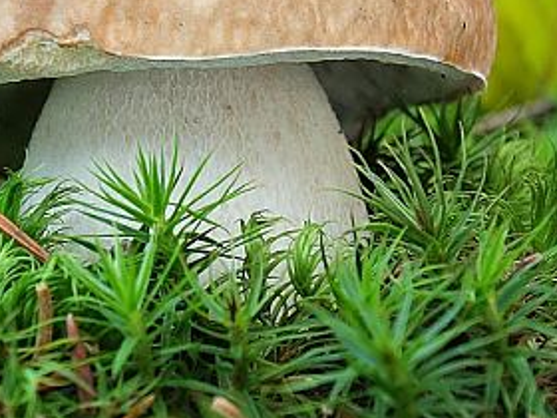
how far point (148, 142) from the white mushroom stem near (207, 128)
0.8 cm.

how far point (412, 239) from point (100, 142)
4.3 cm.

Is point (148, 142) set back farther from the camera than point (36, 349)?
Yep.

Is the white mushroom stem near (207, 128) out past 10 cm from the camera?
Yep.

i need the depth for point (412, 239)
21.7 cm.

